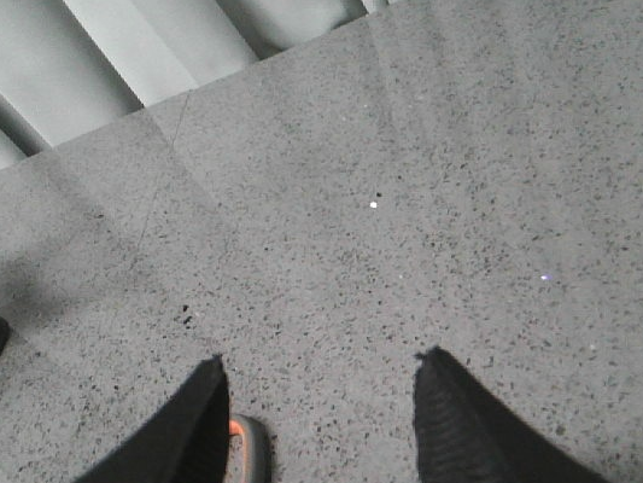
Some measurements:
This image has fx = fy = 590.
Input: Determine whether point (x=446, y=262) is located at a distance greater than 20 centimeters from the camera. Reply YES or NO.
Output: YES
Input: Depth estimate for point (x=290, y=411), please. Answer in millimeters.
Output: 269 millimeters
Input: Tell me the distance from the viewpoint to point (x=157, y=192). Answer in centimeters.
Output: 46.9 centimeters
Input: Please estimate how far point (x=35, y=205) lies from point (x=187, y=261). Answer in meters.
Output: 0.245 meters
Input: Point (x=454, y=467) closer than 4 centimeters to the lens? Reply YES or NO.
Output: NO
